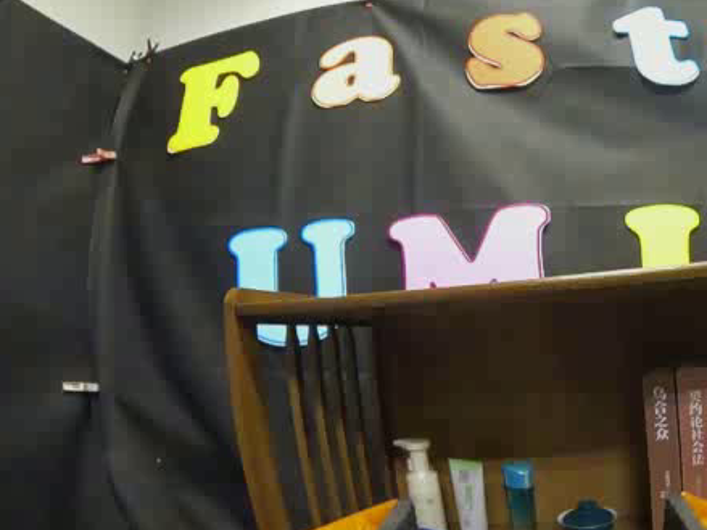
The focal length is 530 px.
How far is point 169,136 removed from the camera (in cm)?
148.7

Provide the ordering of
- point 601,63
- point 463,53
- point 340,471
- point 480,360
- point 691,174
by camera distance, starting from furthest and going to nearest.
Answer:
1. point 463,53
2. point 601,63
3. point 691,174
4. point 480,360
5. point 340,471

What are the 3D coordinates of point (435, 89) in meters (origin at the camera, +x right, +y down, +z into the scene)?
(0.190, -0.532, 1.321)

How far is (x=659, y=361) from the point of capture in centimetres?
60.8

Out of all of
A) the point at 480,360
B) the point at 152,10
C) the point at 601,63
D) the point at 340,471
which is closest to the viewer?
the point at 340,471

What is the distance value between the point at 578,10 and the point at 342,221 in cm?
99.9

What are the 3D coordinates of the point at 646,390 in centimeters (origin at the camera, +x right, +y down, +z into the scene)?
(29.9, 15.4, 47.5)

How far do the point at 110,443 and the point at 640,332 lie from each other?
126.9 cm

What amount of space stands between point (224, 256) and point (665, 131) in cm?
114.7

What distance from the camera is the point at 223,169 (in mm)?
1396

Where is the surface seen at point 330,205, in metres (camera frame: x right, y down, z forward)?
(-0.060, -0.164, 1.286)

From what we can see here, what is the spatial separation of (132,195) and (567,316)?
1.240 metres

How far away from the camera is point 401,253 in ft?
3.920

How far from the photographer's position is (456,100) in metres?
1.290

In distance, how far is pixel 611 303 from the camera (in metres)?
0.648

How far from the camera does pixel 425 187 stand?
4.039ft

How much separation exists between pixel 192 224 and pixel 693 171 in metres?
1.261

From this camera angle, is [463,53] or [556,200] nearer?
[556,200]

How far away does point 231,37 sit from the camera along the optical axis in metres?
1.624

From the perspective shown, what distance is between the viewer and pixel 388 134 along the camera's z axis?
1.316m

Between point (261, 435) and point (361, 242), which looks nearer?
point (261, 435)

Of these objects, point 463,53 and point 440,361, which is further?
point 463,53

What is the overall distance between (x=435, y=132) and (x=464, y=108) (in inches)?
4.27
